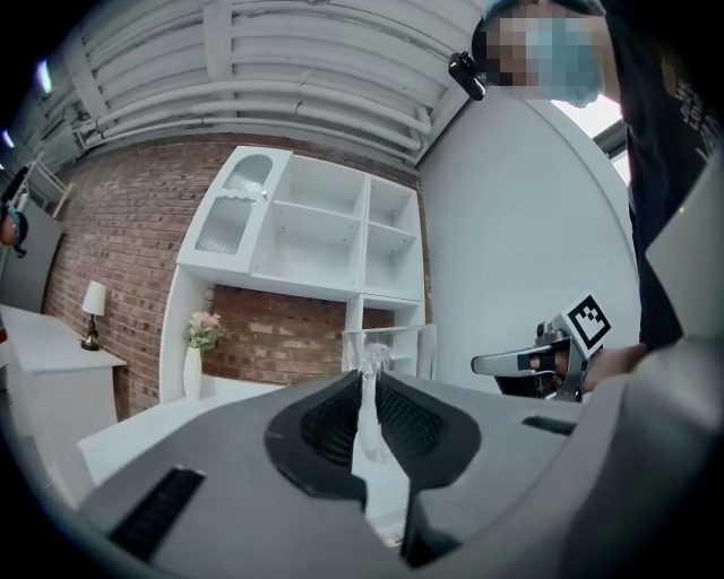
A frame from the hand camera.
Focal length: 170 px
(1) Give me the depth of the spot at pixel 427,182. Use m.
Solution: Maybe 1.357 metres.
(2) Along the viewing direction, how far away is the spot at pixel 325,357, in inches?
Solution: 32.9 inches.
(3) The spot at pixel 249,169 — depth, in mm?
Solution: The spot at pixel 249,169 sits about 598 millimetres away.
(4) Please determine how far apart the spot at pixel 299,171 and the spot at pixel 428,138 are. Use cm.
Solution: Looks like 117.0 centimetres.
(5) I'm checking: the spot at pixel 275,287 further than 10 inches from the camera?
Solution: yes
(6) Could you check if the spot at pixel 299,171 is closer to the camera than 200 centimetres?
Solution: yes
